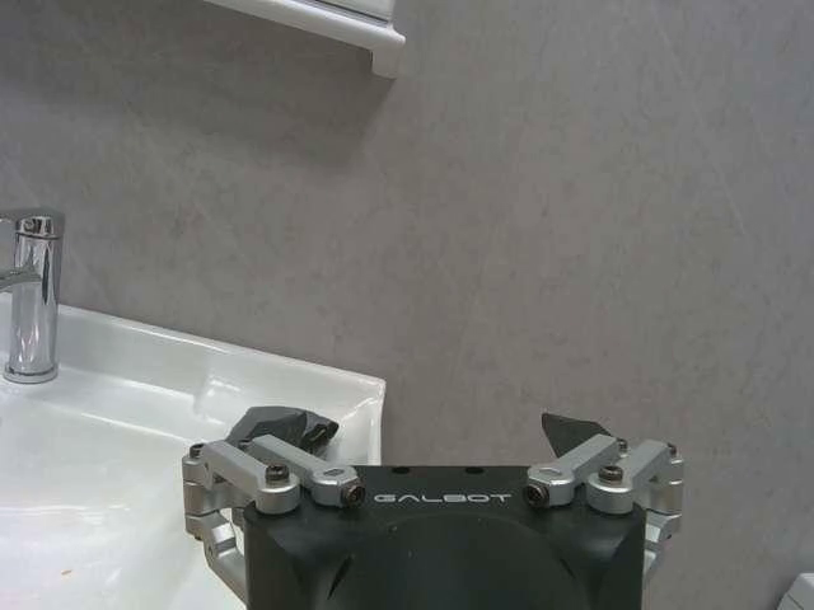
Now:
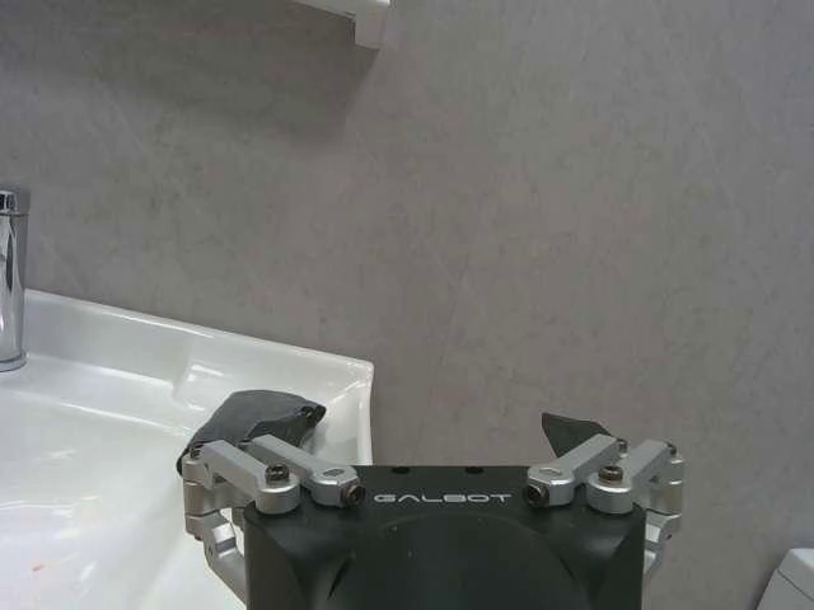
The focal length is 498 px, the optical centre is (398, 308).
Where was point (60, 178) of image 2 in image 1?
[92, 200]
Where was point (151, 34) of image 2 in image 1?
[179, 66]
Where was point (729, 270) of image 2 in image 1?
[739, 293]
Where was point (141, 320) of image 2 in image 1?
[165, 336]
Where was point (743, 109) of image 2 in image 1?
[754, 136]
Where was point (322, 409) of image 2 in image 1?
[335, 426]
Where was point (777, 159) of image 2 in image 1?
[789, 184]
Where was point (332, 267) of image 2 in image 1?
[347, 287]
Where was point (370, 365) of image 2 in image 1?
[382, 382]
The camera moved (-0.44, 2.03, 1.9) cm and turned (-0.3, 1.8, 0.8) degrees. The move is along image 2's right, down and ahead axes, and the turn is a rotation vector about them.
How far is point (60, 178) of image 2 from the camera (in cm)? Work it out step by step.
Match in image 1: (92, 200)
Lens distortion: small
With the camera's turn undone = (92, 200) rotated by (0.3, -1.8, -0.8) degrees = (68, 200)
Disparity in y = 200 - 178 = 22 px
Pixels from centre = 200 - 308 = -108 px
Depth = (focal length * move down - pixels from centre * move ahead) / disparity = (498 * 2.03 - (-108) * 1.9) / 22 = (1010.94 - (-205.2)) / 22 = 1216.14 / 22 = 55.3 cm
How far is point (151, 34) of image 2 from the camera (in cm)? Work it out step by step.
Match in image 1: (179, 66)
Lens distortion: small
With the camera's turn undone = (179, 66) rotated by (0.3, -1.8, -0.8) degrees = (156, 62)
Disparity in y = 62 - 34 = 28 px
Pixels from centre = 62 - 308 = -246 px
Depth = (focal length * move down - pixels from centre * move ahead) / disparity = (498 * 2.03 - (-246) * 1.9) / 28 = (1010.94 - (-467.4)) / 28 = 1478.34 / 28 = 52.8 cm
